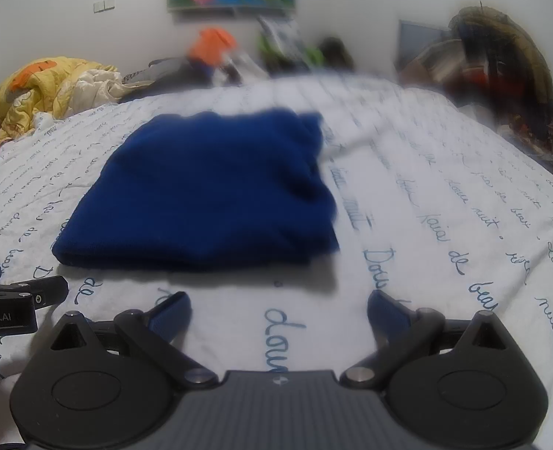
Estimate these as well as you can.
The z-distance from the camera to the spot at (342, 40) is two hundred forty-three centimetres.
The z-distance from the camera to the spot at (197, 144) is twenty-four centimetres.
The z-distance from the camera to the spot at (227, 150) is twenty-three centimetres.
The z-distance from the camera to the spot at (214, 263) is sixteen centimetres.
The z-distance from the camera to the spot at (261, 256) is seventeen centimetres.
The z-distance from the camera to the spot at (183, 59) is one hundred three centimetres.
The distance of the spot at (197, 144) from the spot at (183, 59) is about one hundred nine centimetres.
